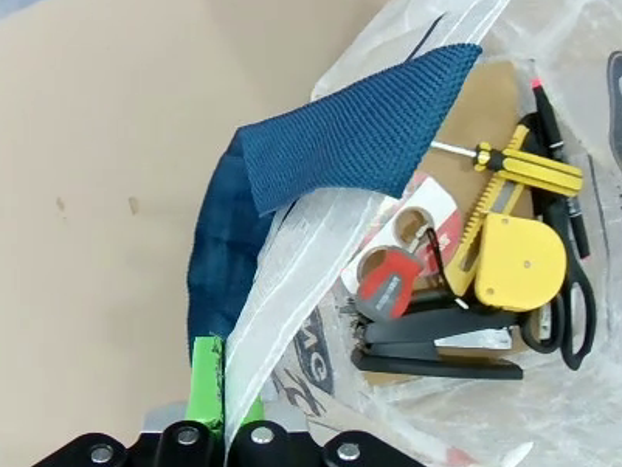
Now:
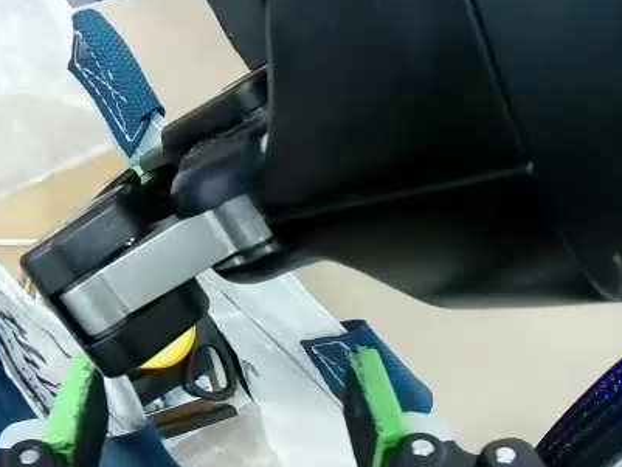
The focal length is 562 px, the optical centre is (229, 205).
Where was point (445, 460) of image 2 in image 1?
on the gripper
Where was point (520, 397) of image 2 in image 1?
out of view
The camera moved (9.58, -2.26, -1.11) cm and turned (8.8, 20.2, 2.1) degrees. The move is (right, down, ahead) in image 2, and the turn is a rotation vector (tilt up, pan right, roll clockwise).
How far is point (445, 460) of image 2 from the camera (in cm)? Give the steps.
In image 1: it moves with the camera, so can't triangulate
Depth: about 9.3 cm
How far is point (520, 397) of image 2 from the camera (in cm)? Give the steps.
In image 1: out of view, so can't triangulate
Depth: about 50.5 cm
